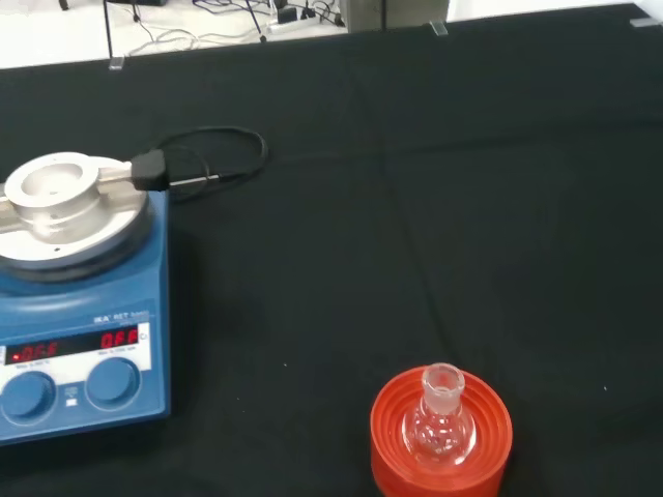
Tell me if the flask would slide into a 4.1 in opening without touching the sides. Yes or no? yes
In this picture, how far from the camera is the stand, in inches? Roughly is fine. Reply in plain English. Relative to the camera, the stand sits at a depth of 17 in.
